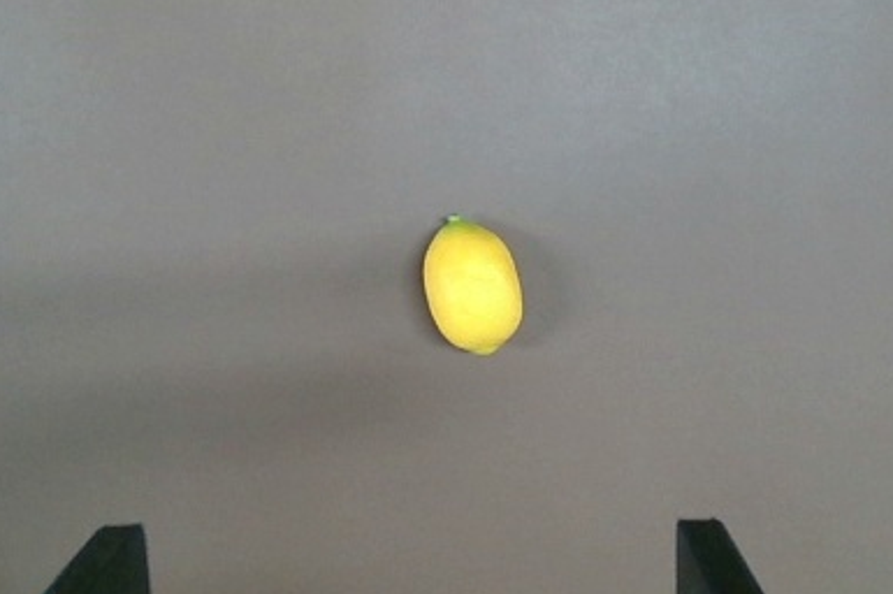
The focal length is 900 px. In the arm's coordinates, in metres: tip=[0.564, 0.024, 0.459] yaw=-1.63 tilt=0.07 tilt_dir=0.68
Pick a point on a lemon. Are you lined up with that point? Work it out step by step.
Lemon: pixel (472, 279)
Where the gripper would land: (481, 259)
Gap right in the picture: about -0.006 m
Gap up in the picture: about -0.012 m
Picture right, in the arm's axes = (cos(yaw), sin(yaw)) = (cos(-1.63), sin(-1.63)) = (-0.059, -0.998)
Picture up, in the arm's axes = (-sin(yaw), cos(yaw)) = (0.998, -0.059)
Move = gap right * picture right + gap up * picture up = -0.006 * (-0.059, -0.998) + (-0.012) * (0.998, -0.059) = (-0.012, 0.007) m
Target = tip + move = (0.564, 0.024) + (-0.012, 0.007) = (0.552, 0.031) m
Distance to move = sqrt((-0.012)^2 + 0.007^2) = 0.014 m
Lined up (within 0.02 m)? 0.014 < 0.02, so yes
